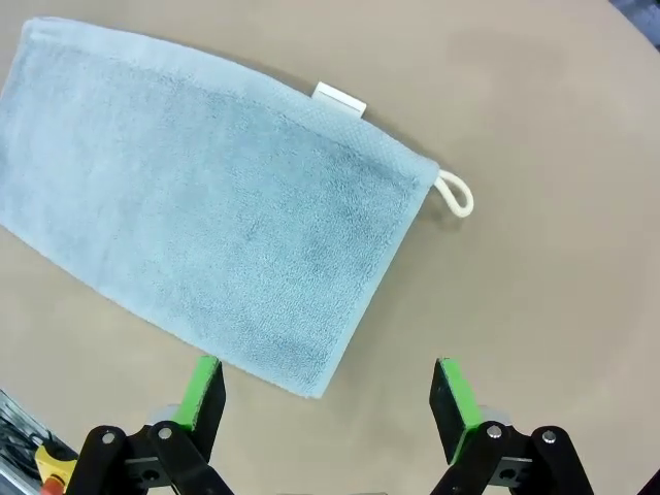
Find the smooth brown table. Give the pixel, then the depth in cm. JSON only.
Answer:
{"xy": [547, 290], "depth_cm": 22.2}

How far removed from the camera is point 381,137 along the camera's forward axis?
0.204 metres

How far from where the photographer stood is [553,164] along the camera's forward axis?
0.205 metres

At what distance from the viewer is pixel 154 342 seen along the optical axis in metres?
0.245

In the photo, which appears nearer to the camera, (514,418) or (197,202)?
(197,202)

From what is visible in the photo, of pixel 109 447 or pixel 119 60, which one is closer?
pixel 109 447

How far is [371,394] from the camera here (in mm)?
244

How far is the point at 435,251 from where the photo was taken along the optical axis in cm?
22.1

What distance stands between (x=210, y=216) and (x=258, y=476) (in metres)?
0.213

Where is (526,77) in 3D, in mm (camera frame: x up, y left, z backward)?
(112, -123, -194)

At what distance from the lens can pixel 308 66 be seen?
7.93 inches

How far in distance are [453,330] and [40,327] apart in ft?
1.095

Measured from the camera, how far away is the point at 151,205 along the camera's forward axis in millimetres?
223

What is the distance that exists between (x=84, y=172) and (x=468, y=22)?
27.7 centimetres

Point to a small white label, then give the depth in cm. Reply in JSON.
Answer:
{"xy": [340, 99], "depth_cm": 20.5}

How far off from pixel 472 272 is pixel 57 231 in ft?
0.983

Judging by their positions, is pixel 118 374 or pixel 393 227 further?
pixel 118 374

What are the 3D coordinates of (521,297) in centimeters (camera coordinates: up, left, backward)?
(-2.7, -12.5, -22.4)

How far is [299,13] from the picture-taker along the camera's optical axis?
0.194 meters
